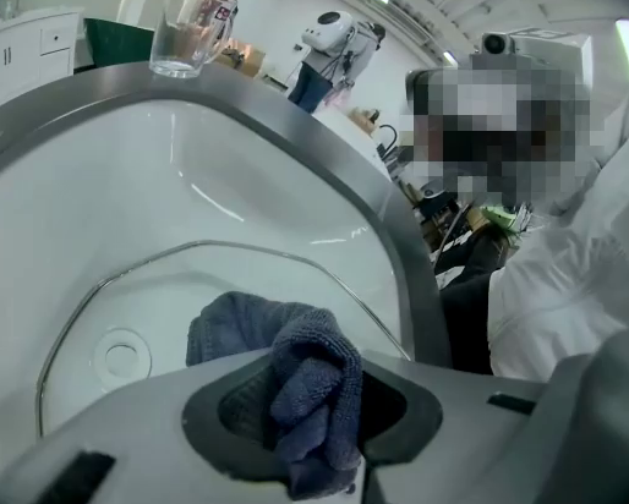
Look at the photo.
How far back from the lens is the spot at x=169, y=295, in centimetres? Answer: 16.3
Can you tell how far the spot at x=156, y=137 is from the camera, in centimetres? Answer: 13.1
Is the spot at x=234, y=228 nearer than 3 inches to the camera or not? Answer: Nope
